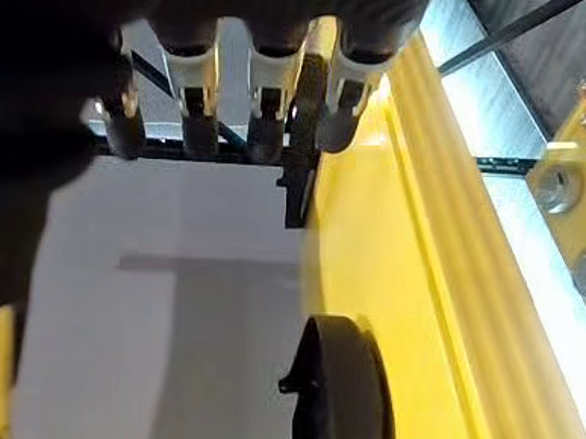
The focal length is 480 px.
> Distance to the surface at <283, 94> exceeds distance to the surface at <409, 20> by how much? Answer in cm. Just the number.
8.2
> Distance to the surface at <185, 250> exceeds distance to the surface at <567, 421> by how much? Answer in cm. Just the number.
57.3
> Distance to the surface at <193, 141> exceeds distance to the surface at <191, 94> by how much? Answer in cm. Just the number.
2.6
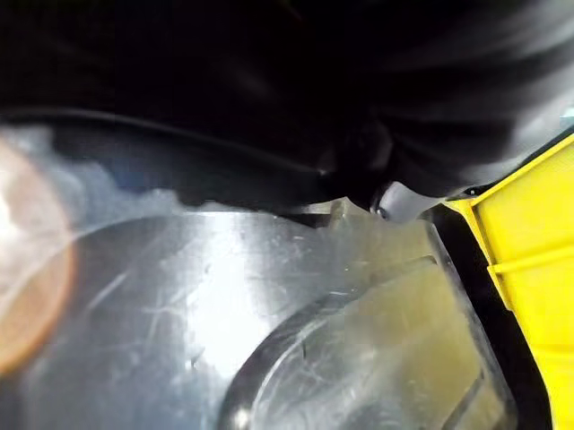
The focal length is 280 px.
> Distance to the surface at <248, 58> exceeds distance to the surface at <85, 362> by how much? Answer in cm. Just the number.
2.2
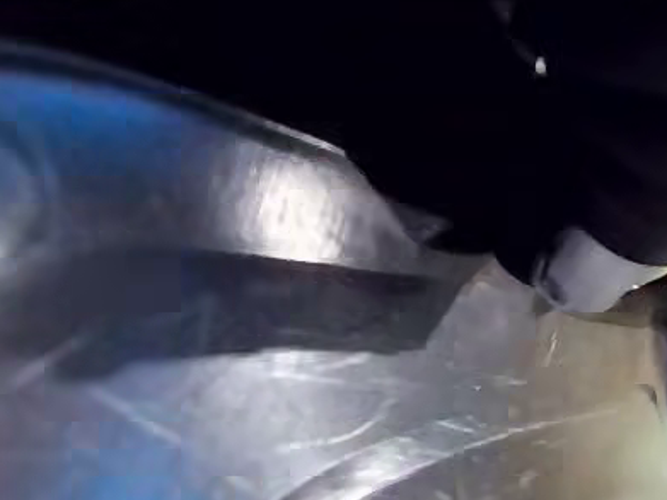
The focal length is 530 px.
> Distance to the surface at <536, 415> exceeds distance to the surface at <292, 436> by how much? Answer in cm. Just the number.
2.7
